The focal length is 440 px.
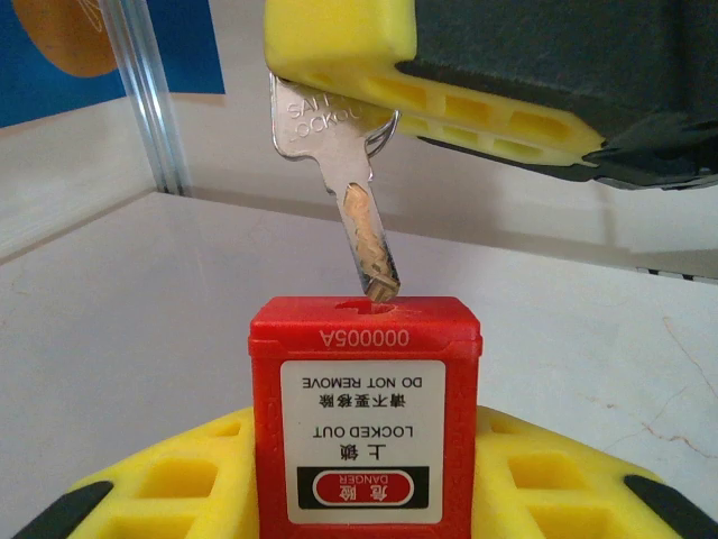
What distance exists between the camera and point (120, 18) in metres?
0.561

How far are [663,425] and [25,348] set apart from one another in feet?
1.538

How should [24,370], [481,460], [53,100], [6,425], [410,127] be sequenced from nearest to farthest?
[481,460], [410,127], [6,425], [24,370], [53,100]

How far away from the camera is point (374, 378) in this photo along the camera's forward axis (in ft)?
0.233

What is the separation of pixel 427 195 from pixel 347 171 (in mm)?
472

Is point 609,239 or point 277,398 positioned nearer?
point 277,398

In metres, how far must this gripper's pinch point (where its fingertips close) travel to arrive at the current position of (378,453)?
0.022

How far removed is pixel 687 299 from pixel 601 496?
0.402 meters

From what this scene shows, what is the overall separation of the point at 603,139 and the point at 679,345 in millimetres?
342

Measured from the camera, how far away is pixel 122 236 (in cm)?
52.2

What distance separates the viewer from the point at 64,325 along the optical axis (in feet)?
1.248

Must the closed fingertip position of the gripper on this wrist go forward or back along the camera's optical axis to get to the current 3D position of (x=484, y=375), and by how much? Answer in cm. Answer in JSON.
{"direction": "forward", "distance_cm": 21.7}

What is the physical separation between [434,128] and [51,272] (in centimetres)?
50.2

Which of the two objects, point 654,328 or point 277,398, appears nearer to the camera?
point 277,398

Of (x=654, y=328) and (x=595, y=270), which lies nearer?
(x=654, y=328)

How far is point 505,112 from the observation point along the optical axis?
0.065 meters

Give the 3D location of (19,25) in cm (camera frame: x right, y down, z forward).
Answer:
(-36.9, -26.4, 47.5)

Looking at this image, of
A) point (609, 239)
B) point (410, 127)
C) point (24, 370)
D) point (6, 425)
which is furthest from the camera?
point (609, 239)

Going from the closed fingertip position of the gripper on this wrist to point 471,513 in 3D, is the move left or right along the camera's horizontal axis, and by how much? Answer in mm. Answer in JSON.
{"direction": "right", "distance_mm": 17}

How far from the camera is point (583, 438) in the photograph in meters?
0.264

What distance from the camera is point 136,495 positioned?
0.061 meters

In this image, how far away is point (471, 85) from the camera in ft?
0.193

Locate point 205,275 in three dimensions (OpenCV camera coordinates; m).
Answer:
(-0.153, 0.007, 0.439)

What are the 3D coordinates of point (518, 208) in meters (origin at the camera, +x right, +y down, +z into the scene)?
(0.183, -0.070, 0.506)

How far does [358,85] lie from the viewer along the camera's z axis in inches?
2.84

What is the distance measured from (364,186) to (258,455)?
0.051 metres

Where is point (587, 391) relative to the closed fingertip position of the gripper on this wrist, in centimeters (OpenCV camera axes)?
(15.1, 4.7, 20.0)
